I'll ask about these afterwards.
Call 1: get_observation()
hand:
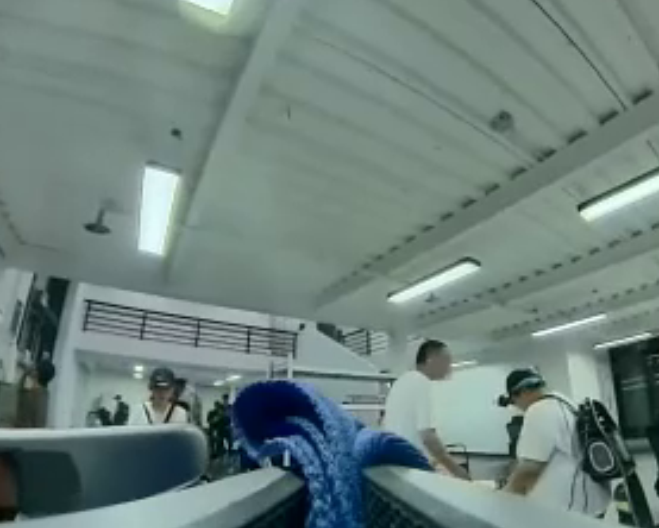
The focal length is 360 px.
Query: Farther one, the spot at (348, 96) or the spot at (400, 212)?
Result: The spot at (400, 212).
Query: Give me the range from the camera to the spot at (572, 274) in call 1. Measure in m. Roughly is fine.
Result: About 3.4 meters.
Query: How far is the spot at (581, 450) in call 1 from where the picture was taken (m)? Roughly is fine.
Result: About 1.3 meters.
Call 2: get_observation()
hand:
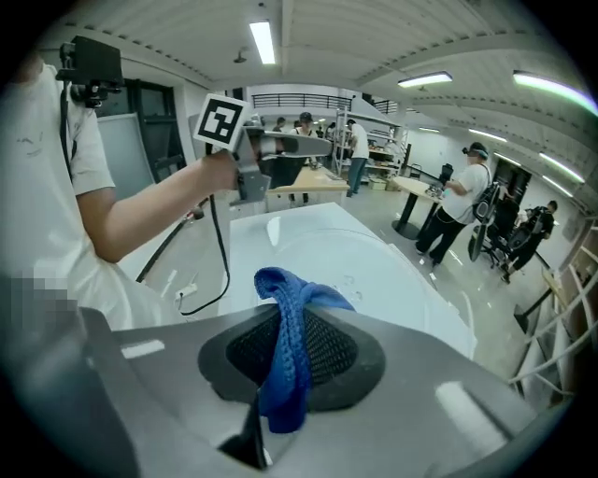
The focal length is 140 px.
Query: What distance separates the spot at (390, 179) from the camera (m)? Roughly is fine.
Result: About 3.4 meters.
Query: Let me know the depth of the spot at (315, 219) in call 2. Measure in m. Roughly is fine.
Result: About 0.3 meters.
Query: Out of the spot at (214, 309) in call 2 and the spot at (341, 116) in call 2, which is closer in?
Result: The spot at (214, 309) in call 2.
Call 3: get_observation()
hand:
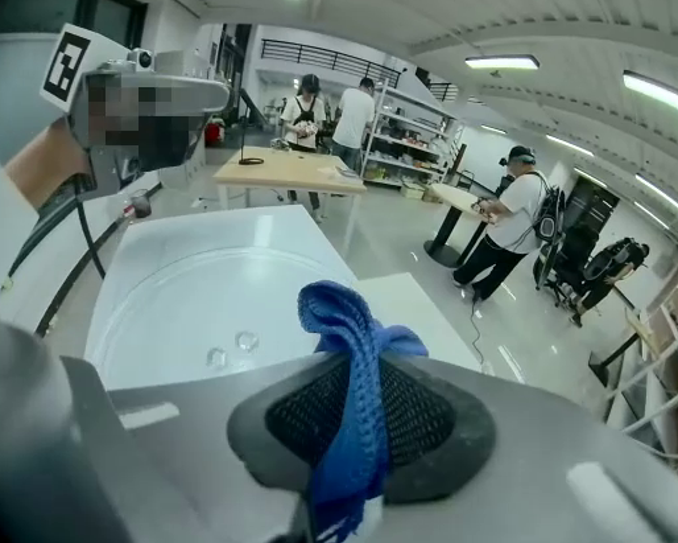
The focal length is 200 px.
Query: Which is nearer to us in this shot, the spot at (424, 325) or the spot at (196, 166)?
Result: The spot at (424, 325).
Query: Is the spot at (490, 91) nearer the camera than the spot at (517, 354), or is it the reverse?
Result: The spot at (517, 354).
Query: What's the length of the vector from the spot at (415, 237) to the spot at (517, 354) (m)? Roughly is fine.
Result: About 1.8 meters.
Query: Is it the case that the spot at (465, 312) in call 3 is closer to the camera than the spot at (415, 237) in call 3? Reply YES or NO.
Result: YES.
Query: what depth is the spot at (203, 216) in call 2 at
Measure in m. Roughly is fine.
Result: About 2.3 meters.
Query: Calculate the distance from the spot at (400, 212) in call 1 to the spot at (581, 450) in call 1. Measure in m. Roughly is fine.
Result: About 2.1 meters.
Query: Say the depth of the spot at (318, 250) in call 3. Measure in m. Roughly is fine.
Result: About 0.3 meters.
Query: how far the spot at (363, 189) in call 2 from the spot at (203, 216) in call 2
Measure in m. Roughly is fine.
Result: About 3.6 meters.
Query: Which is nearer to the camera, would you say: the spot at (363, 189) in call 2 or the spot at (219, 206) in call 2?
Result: The spot at (219, 206) in call 2.
